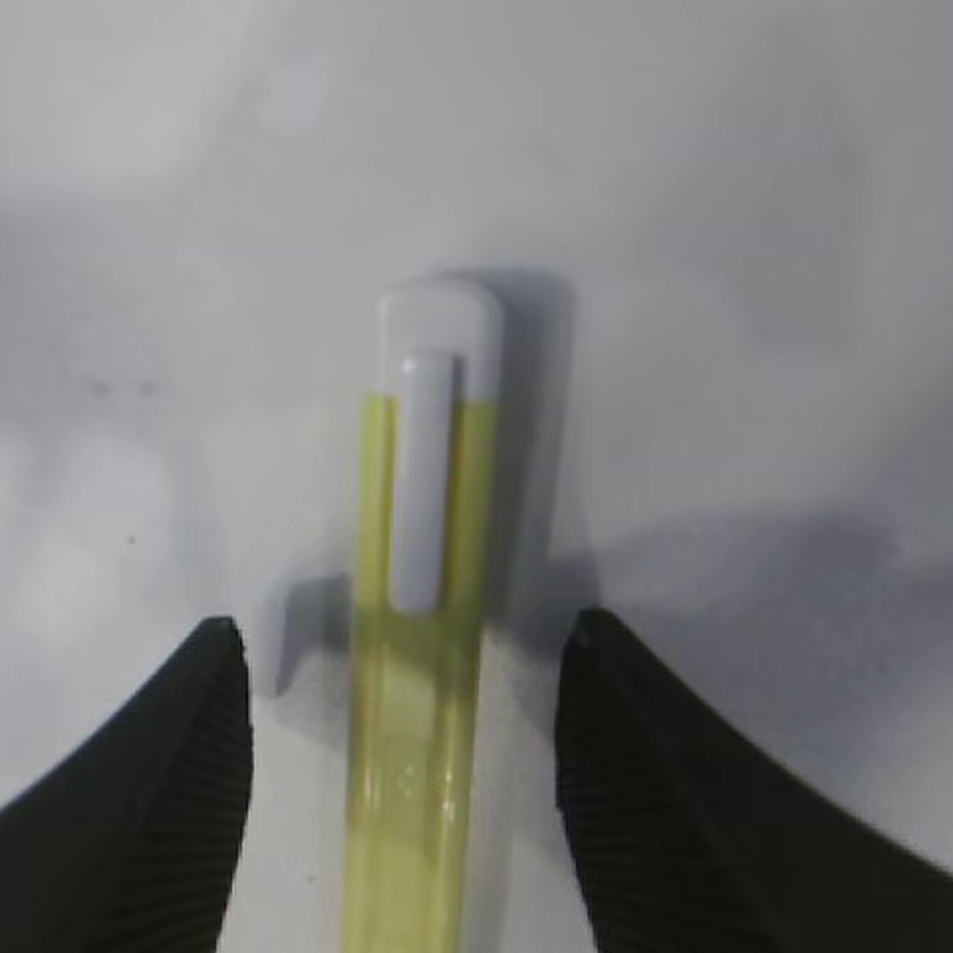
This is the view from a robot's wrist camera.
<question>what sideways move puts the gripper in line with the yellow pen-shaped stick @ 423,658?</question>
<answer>0.3 cm to the right.</answer>
